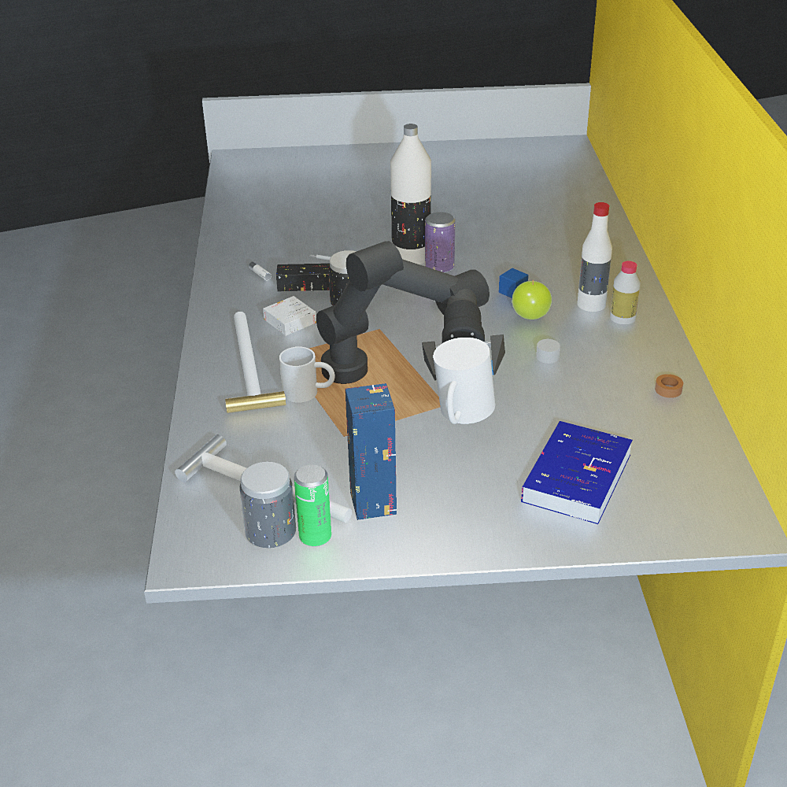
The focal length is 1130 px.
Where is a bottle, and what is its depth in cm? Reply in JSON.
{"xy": [410, 195], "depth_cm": 244.3}
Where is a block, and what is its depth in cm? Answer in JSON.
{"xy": [511, 281], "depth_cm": 240.1}
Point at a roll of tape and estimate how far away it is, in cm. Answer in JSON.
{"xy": [668, 389], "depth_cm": 212.0}
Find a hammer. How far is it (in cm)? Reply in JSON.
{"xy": [250, 375], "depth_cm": 216.4}
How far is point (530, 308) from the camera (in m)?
2.31
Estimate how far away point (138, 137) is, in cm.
427.2
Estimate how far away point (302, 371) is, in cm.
209.3
